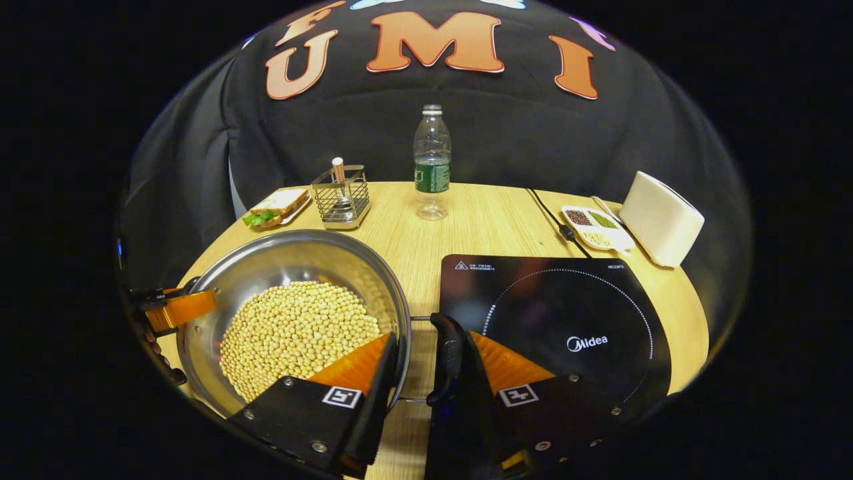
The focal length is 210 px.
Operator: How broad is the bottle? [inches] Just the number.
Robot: 2.3
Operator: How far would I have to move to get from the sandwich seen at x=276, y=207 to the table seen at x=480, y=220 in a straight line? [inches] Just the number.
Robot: 17.1
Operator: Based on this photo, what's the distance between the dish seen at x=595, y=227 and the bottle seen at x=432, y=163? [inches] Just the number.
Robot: 14.3
